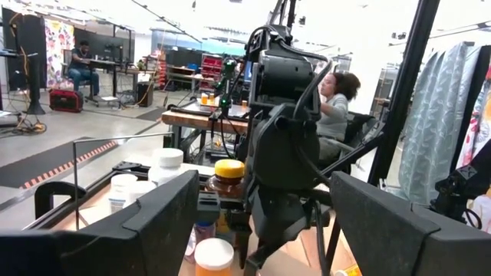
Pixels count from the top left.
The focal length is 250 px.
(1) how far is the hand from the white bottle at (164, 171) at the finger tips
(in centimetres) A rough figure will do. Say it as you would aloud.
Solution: thirty-five centimetres
